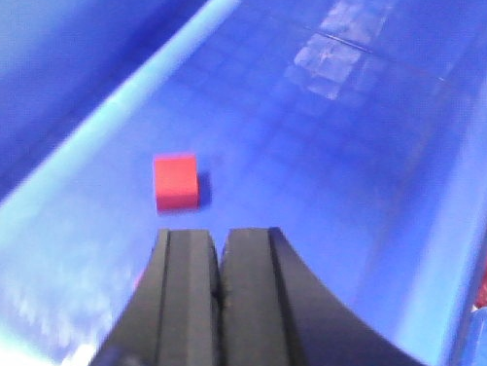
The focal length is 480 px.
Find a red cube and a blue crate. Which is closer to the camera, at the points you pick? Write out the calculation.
Red cube: pixel (175, 182), depth ~ 39.7 cm
Blue crate: pixel (325, 166), depth ~ 44.7 cm
Compare the depths: 39.7 < 44.7
Closer to the camera: red cube
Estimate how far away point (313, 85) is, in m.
0.515
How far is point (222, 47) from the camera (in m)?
0.552
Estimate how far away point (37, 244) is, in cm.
39.1
